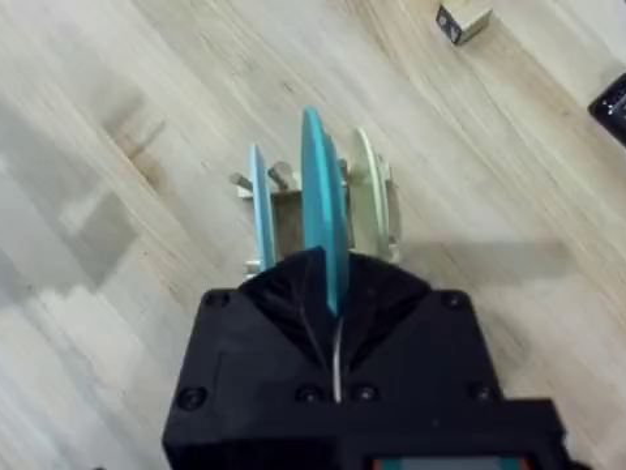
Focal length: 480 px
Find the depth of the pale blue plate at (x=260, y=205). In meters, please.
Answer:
0.287 meters from the camera.
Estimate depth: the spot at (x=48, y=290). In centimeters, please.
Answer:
Roughly 42.5 centimeters from the viewpoint.
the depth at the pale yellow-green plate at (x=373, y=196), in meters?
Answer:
The pale yellow-green plate at (x=373, y=196) sits about 0.282 meters away.
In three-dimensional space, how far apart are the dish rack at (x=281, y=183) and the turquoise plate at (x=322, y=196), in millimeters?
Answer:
My estimate is 220 millimeters.
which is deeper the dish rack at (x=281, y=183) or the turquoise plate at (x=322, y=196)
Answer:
The more distant is the dish rack.
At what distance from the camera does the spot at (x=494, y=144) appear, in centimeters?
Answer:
About 39.0 centimeters.
